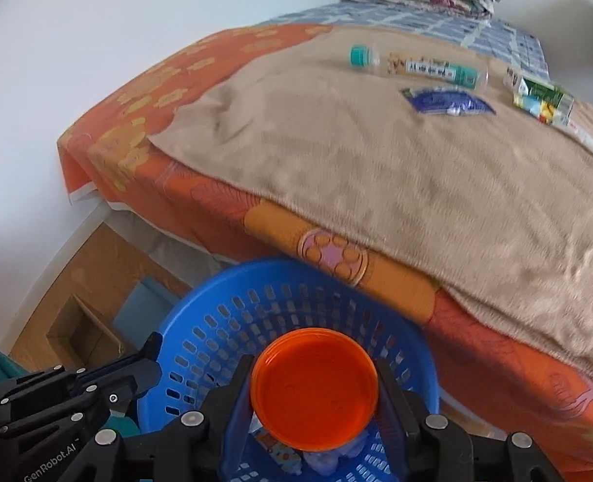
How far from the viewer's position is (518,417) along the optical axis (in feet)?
0.63

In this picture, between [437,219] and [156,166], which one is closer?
[437,219]

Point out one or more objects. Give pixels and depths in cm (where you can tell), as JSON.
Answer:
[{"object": "tan blanket", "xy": [479, 198], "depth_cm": 22.0}, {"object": "blue pouch", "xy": [447, 101], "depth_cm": 28.5}, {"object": "blue basket", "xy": [210, 331], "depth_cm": 30.0}, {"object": "green carton", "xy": [542, 97]}, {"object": "orange lid", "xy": [314, 390], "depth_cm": 10.2}, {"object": "bottle", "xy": [415, 64], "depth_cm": 32.0}]

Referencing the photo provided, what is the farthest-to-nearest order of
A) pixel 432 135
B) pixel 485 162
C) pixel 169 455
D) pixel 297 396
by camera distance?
pixel 432 135 → pixel 485 162 → pixel 297 396 → pixel 169 455

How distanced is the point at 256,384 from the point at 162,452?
0.05 m

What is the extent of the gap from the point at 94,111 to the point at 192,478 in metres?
0.83

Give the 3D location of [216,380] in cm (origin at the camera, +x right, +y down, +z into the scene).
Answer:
(-10.1, 16.9, 33.1)

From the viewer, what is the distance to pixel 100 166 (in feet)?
1.40

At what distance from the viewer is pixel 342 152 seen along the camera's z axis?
27.1 centimetres

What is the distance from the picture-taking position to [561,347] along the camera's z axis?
0.462 ft

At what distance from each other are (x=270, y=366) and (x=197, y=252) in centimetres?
57.4

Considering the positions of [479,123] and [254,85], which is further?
[254,85]

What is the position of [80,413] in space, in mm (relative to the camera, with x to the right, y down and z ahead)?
(-102, 74, 94)

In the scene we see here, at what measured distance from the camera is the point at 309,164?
0.881 feet

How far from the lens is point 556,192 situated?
0.21 m

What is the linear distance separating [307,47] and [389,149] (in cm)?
35.2

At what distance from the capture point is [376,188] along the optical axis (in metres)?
0.24

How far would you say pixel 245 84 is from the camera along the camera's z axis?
0.38m
